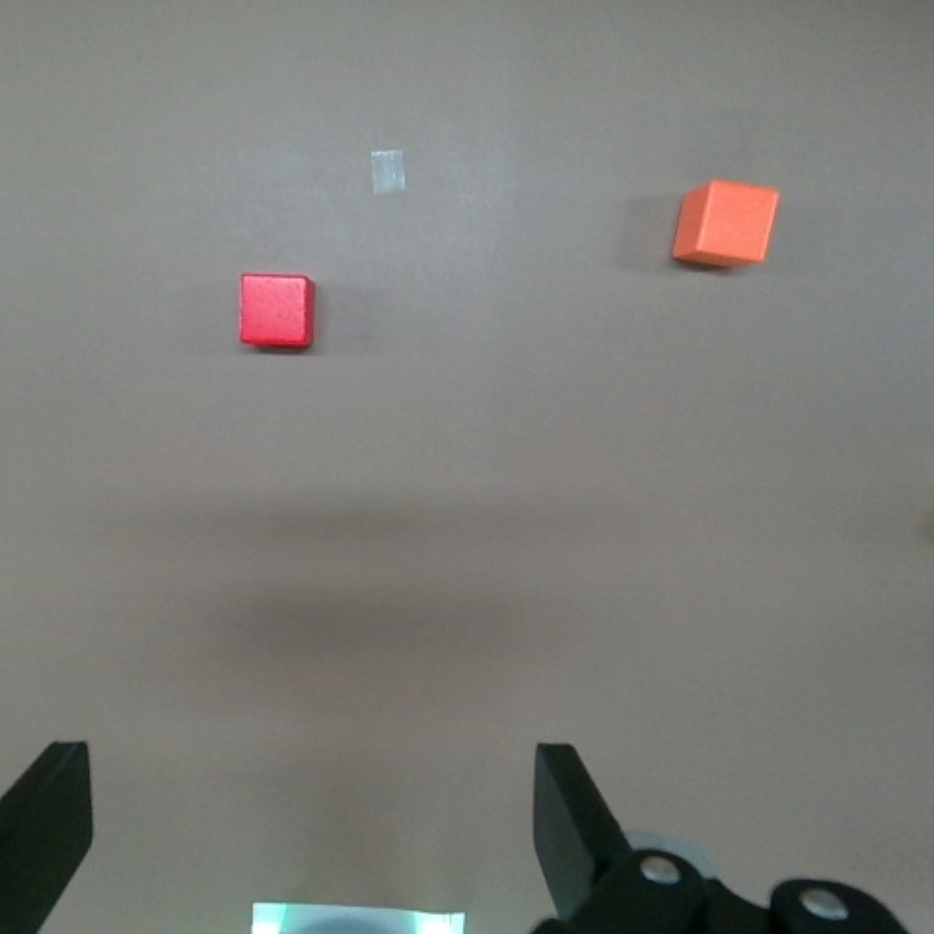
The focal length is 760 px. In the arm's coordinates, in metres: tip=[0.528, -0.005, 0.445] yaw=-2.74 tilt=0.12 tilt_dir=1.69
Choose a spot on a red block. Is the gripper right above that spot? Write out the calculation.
Red block: pixel (275, 302)
Spot straight below the gripper: (368, 438)
Gap right in the image ≈ -0.063 m
Gap up in the image ≈ 0.107 m
Image right, in the arm's axes = (cos(yaw), sin(yaw)) = (cos(-2.74), sin(-2.74)) = (-0.920, -0.391)
Image up, in the arm's axes = (-sin(yaw), cos(yaw)) = (0.391, -0.920)
Move = gap right * image right + gap up * image up = -0.063 * (-0.920, -0.391) + 0.107 * (0.391, -0.920) = (0.100, -0.074) m
Target = tip + move = (0.528, -0.005) + (0.100, -0.074) = (0.628, -0.079) m
Length of the move = sqrt(0.100^2 + (-0.074)^2) = 0.124 m
Lined up (within 0.02 m)? 0.124 >= 0.02, so no
